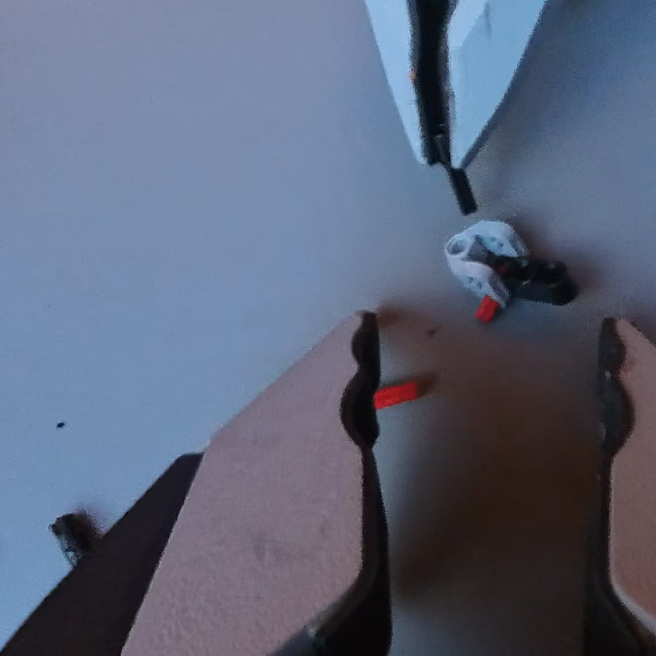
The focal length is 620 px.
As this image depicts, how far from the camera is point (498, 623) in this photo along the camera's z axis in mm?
132

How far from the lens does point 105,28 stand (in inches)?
7.70

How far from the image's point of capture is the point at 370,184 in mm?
172

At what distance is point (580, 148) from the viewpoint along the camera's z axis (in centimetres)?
16.7

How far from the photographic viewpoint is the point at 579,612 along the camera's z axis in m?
0.130

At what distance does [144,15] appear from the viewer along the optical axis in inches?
7.71

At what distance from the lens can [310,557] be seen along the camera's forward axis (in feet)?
0.253

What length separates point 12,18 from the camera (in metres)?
0.199

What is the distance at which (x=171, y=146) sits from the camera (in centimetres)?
18.2
